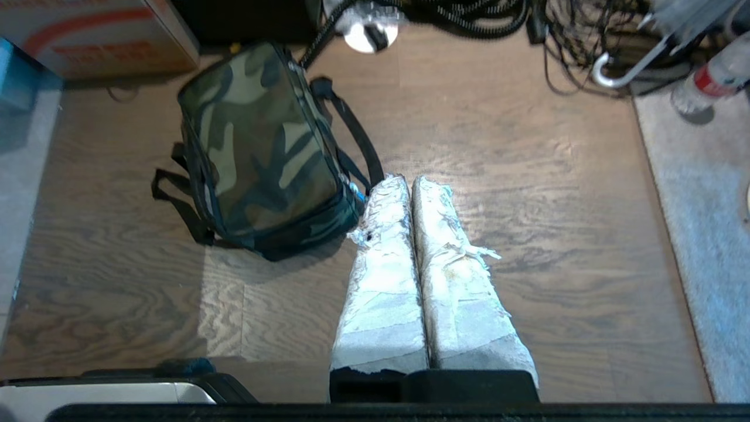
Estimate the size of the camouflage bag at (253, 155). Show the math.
Physical span ≈ 32.5 cm
Opposite edges: (198, 75), (314, 245)
Apparent span = √((314 − 198)² + (245 − 75)²) = 206 px
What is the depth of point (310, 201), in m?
0.52
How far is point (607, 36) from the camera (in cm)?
74.6
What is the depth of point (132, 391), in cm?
38.6
